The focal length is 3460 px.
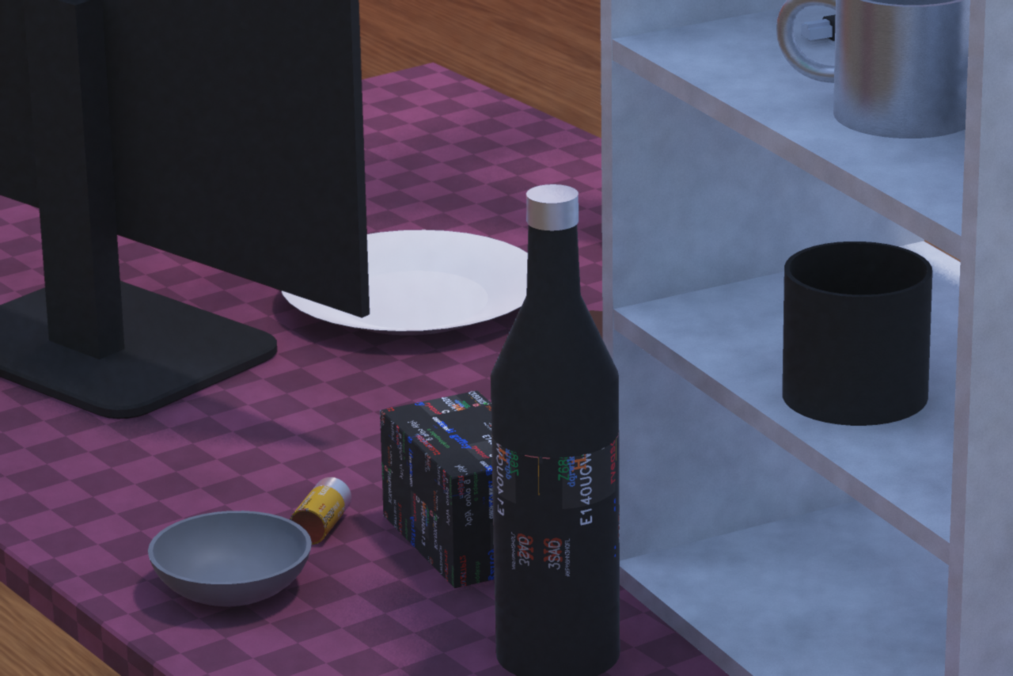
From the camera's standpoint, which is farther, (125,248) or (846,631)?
(125,248)

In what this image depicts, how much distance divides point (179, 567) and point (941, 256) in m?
0.53

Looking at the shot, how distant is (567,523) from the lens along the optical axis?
6.702ft

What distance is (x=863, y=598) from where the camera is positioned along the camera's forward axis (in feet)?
7.05

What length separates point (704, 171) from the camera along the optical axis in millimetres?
2128

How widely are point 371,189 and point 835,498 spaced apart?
71.3cm

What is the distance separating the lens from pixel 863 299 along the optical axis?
1.94m

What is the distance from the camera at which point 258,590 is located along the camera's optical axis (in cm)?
215.5

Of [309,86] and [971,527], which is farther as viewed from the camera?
[309,86]

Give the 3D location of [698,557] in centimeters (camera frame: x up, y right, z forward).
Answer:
(-14.0, 12.2, 220.5)

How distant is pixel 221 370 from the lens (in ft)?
8.20

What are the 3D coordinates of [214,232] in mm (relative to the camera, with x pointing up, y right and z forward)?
(74, -205, 2429)

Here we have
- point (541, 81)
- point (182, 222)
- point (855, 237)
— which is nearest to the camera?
point (855, 237)

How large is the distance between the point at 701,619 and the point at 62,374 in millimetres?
593

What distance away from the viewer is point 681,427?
2189 mm

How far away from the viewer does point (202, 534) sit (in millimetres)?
2233

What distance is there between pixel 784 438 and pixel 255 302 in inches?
29.93
